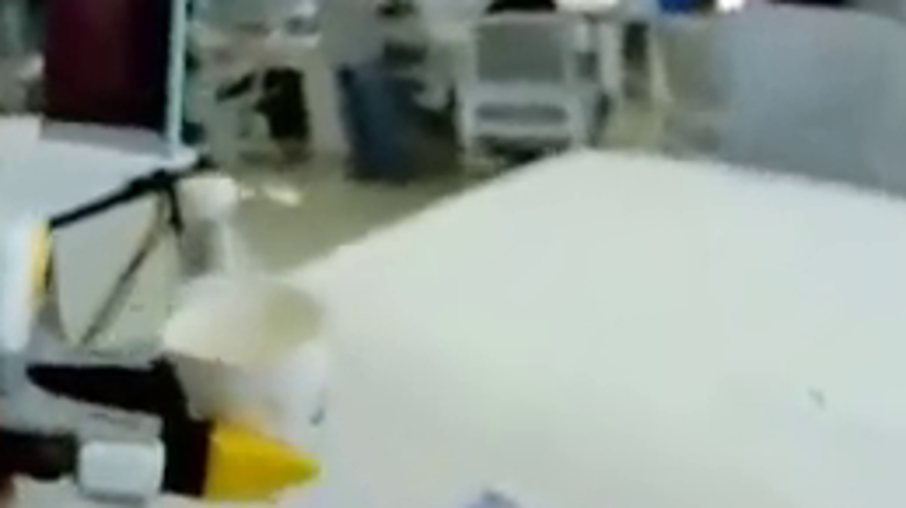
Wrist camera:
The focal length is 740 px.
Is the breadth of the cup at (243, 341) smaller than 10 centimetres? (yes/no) Yes.
